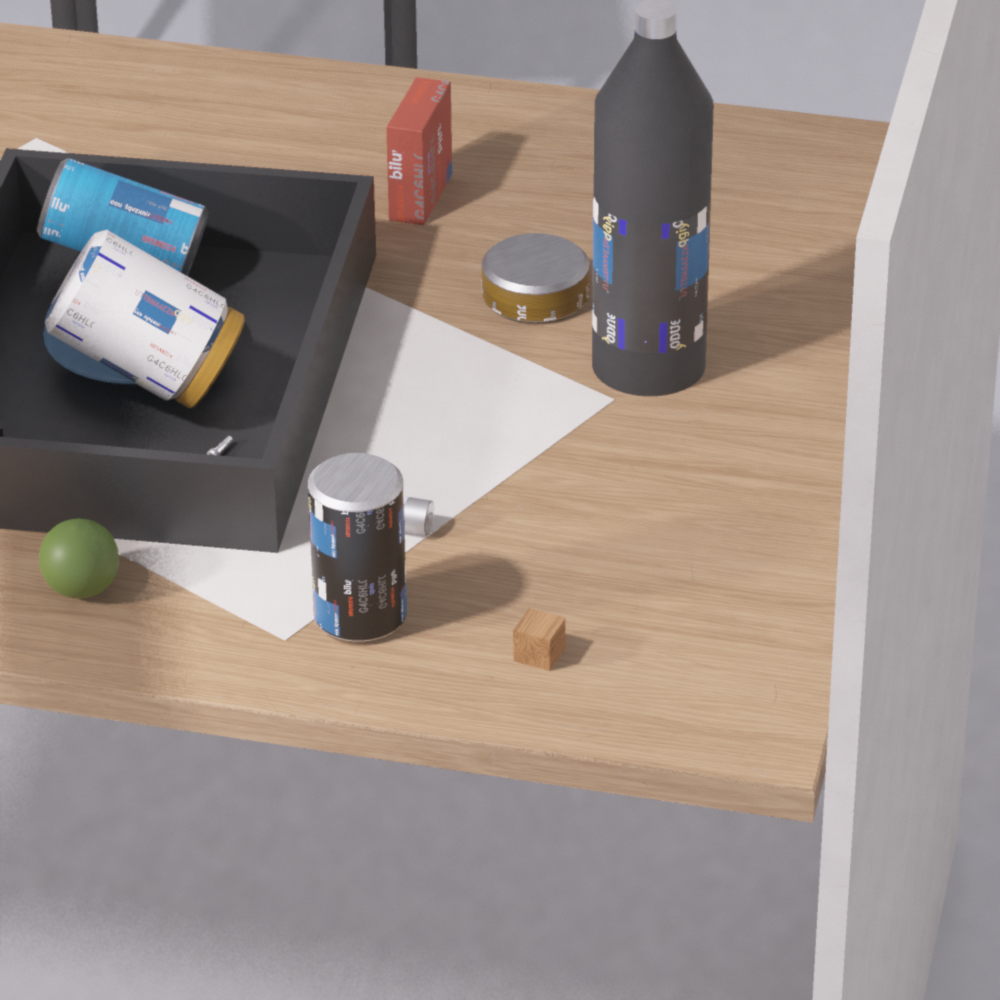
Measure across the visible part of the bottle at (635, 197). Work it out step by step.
Real size ≈ 8.7 cm
Edges: (593, 197), (710, 199)
Size in the image = sqrt((710 - 593)^2 + (199 - 197)^2) = 117 px
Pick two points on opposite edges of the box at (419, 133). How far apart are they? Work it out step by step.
Real size ≈ 12.1 cm
Edges: (419, 77), (419, 224)
Size in the image = 224 - 77 = 147 px
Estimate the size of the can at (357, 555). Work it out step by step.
Real size ≈ 13.3 cm
Edges: (354, 453), (360, 641)
Size in the image = sqrt((360 - 354)^2 + (641 - 453)^2) = 188 px
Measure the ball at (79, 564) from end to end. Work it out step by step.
Real size ≈ 5.6 cm
Edges: (79, 519), (79, 598)
Size in the image = 598 - 519 = 79 px
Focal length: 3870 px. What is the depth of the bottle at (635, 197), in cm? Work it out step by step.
Depth = focal length * real size / size in the image = 3870 * 8.7 / 117 = 287.8 cm
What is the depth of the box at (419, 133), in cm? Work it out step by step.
Depth = focal length * real size / size in the image = 3870 * 12.1 / 147 = 318.6 cm
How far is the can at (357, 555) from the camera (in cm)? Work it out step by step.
Depth = focal length * real size / size in the image = 3870 * 13.3 / 188 = 273.8 cm
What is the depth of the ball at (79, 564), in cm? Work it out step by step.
Depth = focal length * real size / size in the image = 3870 * 5.6 / 79 = 274.3 cm
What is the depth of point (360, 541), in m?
2.652
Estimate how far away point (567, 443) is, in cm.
290.2
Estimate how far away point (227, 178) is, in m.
3.076
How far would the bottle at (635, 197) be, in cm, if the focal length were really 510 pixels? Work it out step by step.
Depth = focal length * real size / size in the image = 510 * 8.7 / 117 = 37.9 cm
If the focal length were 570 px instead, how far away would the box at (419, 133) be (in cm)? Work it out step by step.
Depth = focal length * real size / size in the image = 570 * 12.1 / 147 = 46.9 cm
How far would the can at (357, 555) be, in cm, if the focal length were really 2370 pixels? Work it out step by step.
Depth = focal length * real size / size in the image = 2370 * 13.3 / 188 = 167.7 cm
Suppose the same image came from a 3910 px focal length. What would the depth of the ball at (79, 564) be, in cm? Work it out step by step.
Depth = focal length * real size / size in the image = 3910 * 5.6 / 79 = 277.2 cm
